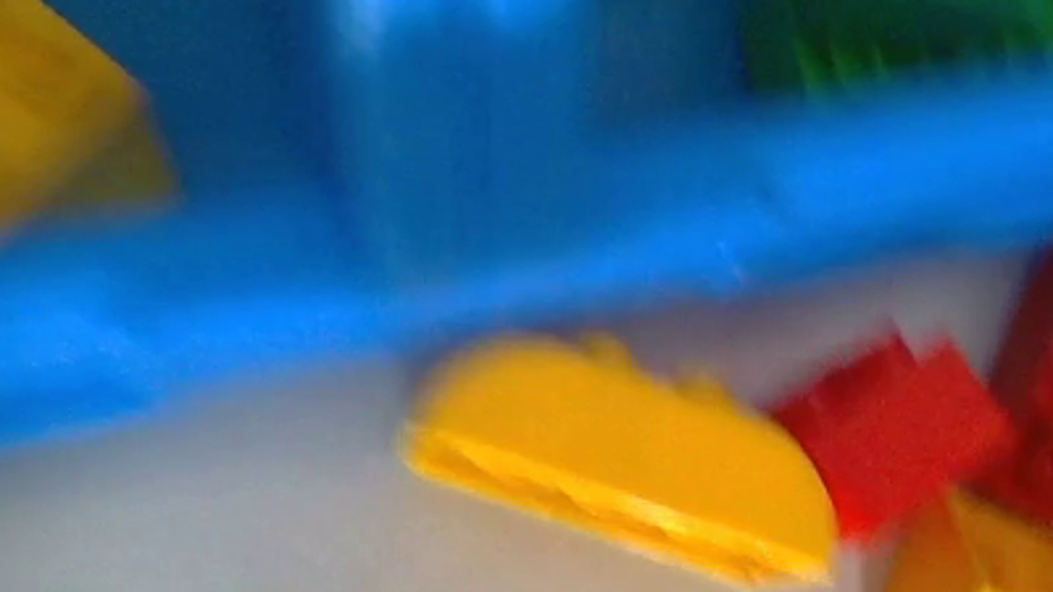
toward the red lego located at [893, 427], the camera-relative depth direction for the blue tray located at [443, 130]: farther
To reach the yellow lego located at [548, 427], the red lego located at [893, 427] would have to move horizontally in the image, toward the left.
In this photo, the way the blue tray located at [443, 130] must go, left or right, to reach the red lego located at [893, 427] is right.
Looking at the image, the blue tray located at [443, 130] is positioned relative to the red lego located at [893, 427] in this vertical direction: up.
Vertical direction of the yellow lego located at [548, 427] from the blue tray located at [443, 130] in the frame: down
